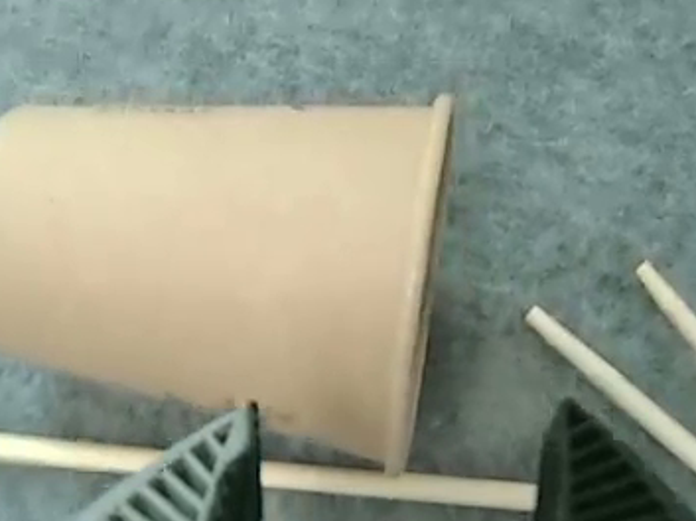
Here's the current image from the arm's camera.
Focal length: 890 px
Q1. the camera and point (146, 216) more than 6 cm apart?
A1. yes

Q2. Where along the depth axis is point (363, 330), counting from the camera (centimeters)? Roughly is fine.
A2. about 13 cm

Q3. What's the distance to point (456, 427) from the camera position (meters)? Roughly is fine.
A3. about 0.19 m

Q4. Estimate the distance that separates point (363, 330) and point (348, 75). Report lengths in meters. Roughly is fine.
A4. about 0.11 m

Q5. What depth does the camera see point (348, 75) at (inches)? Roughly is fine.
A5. about 9 in

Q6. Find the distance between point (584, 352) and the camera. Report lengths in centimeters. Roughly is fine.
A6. about 19 cm

